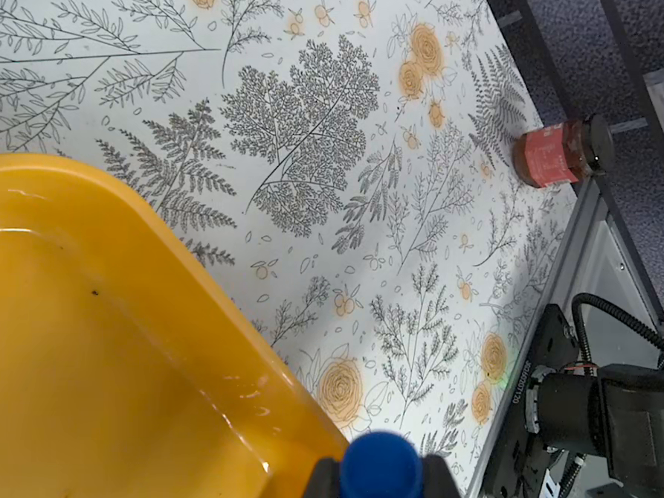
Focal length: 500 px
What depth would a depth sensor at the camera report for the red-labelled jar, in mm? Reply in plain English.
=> Looks like 479 millimetres.
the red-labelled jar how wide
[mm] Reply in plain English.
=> Probably around 54 millimetres.
